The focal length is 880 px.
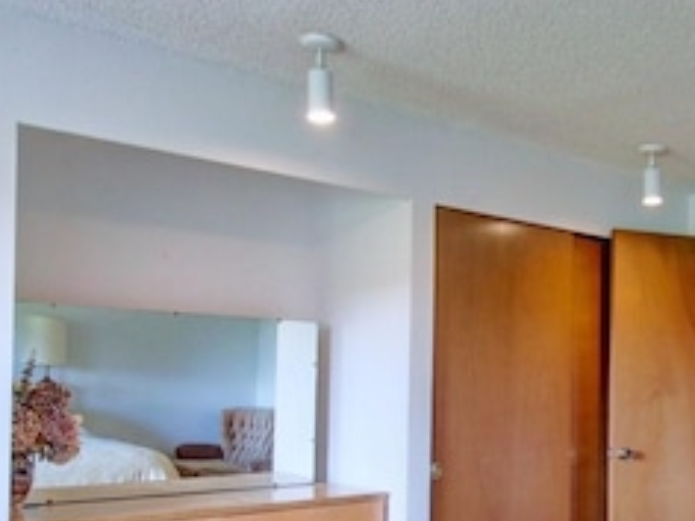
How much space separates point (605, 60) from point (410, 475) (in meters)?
1.71

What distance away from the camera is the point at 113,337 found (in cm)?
340

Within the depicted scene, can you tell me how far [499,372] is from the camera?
3777 millimetres

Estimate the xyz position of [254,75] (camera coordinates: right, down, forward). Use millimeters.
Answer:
(-295, -624, 3245)

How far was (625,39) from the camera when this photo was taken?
2734 mm

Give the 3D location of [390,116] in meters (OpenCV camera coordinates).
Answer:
(0.19, -0.55, 3.56)

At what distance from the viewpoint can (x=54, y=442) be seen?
300 cm

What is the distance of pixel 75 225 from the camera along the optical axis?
3.39m

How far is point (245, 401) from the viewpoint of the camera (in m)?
3.74

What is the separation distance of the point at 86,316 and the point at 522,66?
5.83 ft

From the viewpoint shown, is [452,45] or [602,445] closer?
[452,45]

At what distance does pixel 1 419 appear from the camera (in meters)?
2.65

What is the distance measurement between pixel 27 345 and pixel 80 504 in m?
0.58

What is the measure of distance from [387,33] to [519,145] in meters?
1.29

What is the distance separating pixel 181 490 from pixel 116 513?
0.47 meters

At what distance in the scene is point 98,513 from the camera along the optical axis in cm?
299

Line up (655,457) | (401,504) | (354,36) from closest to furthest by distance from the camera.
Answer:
(354,36) < (401,504) < (655,457)

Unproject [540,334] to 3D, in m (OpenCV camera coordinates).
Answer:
(0.89, 0.34, 3.93)

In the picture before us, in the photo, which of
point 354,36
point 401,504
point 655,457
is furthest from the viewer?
point 655,457

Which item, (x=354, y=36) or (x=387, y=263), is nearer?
(x=354, y=36)

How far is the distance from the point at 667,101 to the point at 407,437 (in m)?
1.63

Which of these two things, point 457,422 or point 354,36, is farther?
point 457,422

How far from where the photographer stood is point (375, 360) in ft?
12.0
